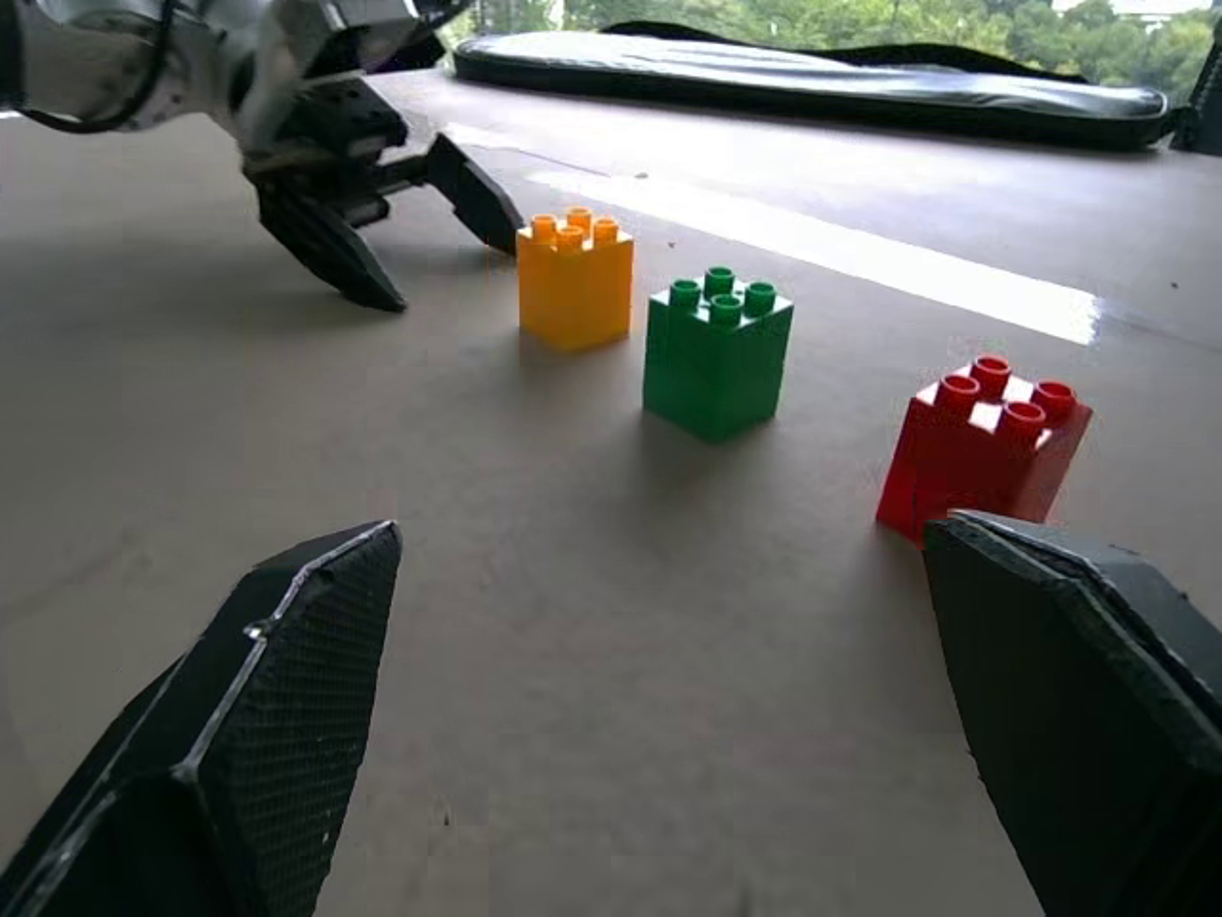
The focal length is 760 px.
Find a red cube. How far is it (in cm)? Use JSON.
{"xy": [990, 438], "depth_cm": 16.7}
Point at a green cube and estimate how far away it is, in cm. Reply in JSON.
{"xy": [718, 335], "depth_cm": 21.1}
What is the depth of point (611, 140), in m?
0.552
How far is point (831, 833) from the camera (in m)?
0.126
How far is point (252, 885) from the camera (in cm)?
6.2
